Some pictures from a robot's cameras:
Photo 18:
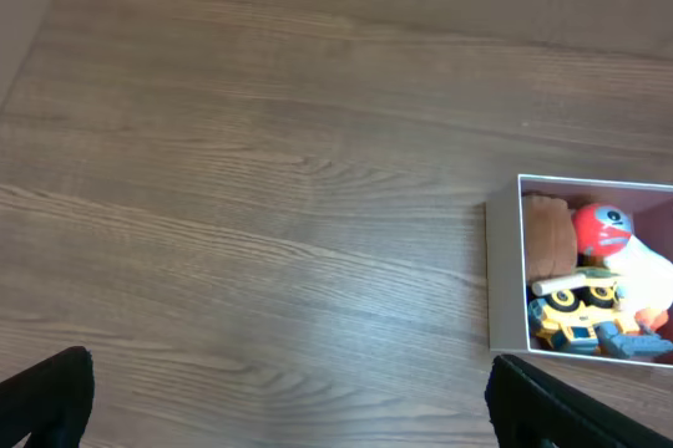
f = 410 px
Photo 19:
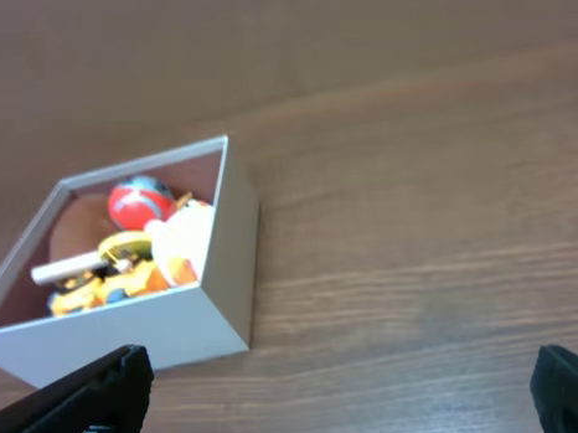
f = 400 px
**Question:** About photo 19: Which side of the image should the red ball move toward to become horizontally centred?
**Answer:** Right

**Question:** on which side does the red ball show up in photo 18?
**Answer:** Right

